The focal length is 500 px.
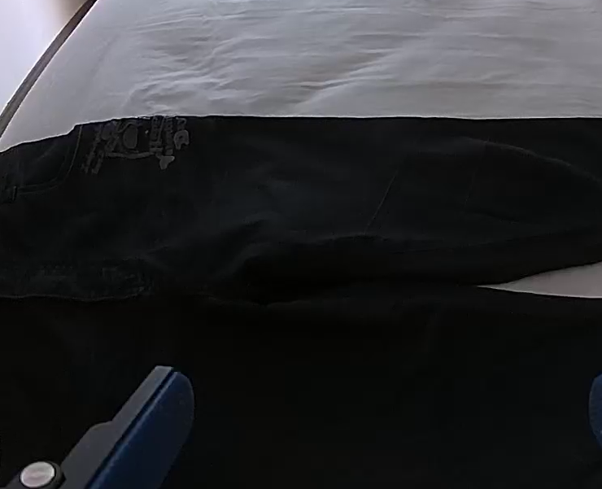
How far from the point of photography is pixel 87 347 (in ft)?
1.095

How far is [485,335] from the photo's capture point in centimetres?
32.9

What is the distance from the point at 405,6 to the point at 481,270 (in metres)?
0.528

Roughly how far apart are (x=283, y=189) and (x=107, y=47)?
41.5 cm

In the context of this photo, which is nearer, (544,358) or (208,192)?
(544,358)

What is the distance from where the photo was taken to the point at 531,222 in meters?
0.397

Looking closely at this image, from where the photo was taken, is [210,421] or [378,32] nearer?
[210,421]

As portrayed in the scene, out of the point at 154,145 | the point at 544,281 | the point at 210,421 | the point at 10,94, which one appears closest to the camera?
the point at 210,421

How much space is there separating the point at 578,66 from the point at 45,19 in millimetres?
1993

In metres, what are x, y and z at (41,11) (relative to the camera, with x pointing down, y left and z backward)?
(-0.915, 1.106, -1.708)

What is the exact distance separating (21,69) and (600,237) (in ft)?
6.544

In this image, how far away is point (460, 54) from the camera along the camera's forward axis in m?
0.615

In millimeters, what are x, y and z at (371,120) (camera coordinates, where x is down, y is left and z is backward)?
(-126, -70, -500)

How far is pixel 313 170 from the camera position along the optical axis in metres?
0.452

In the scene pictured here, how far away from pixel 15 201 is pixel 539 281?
48.6 cm

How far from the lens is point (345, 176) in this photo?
1.462 feet

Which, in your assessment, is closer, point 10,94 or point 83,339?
point 83,339

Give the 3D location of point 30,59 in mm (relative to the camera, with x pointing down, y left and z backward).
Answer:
(-707, 1113, -1713)

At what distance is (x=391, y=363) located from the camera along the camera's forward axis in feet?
1.064

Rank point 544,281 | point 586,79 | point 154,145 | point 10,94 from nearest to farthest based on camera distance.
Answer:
point 544,281, point 154,145, point 586,79, point 10,94

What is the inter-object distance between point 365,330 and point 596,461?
18.2cm

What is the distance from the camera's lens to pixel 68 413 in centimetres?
30.2

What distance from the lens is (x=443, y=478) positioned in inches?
10.83
